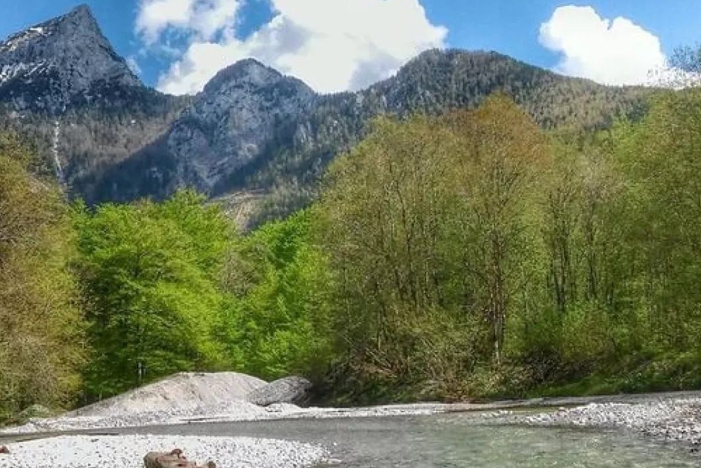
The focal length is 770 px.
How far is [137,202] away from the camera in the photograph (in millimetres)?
72869

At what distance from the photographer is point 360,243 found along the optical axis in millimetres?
50583

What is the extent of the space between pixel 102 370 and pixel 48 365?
1676 cm

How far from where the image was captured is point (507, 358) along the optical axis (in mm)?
45966

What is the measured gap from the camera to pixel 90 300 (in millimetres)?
58628

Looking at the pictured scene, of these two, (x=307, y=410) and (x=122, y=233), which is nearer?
(x=307, y=410)

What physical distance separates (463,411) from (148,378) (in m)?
30.0

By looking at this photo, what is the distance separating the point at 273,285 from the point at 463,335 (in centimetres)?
3172

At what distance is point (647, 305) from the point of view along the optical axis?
136 feet

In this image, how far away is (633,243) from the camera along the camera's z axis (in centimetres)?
4155

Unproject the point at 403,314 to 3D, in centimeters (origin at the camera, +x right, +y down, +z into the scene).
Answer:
(328, 505, 4855)

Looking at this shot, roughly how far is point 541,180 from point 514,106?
13.8m

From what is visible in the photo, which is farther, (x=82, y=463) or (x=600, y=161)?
(x=600, y=161)

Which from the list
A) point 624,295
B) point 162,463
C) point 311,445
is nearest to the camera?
point 162,463

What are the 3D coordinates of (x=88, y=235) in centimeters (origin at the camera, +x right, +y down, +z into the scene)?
(-2271, 18, 6500)

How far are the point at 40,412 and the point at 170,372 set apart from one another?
44.9ft

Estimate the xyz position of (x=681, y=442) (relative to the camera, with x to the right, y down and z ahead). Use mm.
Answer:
(8852, 5584, 21495)

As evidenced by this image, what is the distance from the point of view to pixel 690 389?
3564 centimetres

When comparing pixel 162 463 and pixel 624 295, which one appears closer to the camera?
pixel 162 463

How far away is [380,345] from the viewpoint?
51247mm

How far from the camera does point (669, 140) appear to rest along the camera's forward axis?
39.4 meters

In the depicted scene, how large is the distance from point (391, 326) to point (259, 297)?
1090 inches

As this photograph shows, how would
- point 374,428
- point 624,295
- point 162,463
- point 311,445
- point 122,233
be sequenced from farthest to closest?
point 122,233
point 624,295
point 374,428
point 311,445
point 162,463
